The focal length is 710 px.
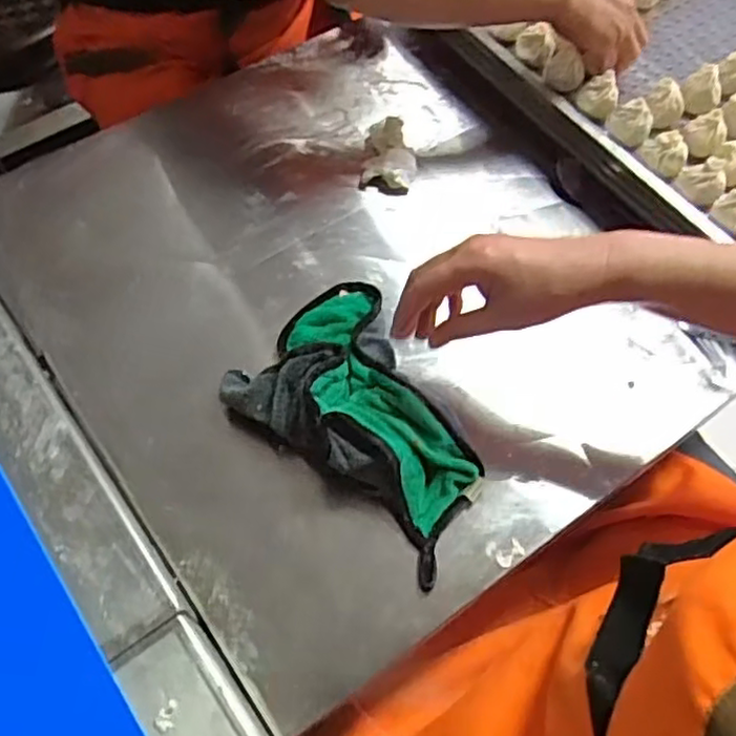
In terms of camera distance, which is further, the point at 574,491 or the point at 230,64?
the point at 230,64

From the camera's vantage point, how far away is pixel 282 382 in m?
0.549

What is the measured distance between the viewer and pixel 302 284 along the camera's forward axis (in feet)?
2.160

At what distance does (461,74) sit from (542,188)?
0.175 meters

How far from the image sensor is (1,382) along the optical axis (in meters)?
0.542

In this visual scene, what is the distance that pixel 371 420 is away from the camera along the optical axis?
528 millimetres

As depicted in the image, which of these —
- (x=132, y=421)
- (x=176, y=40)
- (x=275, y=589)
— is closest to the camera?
(x=275, y=589)

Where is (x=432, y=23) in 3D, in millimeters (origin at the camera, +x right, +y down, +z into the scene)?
(58, -310, 652)

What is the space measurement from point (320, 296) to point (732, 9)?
58.8 centimetres

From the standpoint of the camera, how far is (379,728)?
53.7 centimetres

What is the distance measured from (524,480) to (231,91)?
52.6 centimetres

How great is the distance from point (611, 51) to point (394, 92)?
0.748 ft

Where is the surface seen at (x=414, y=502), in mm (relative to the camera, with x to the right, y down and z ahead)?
(35, 102, 533)

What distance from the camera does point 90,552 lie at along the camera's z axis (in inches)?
18.69

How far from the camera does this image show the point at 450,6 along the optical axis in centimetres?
63.3

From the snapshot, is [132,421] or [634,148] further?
[634,148]

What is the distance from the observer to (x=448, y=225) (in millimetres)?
711

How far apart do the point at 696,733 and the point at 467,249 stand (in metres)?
0.306

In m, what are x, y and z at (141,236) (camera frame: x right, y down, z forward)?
(-0.212, -0.122, 0.665)

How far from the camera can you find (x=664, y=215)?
66.2cm

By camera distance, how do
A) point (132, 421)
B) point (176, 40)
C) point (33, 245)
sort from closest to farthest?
point (132, 421)
point (33, 245)
point (176, 40)

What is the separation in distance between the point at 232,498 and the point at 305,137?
0.418 m

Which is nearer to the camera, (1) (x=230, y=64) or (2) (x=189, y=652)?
(2) (x=189, y=652)
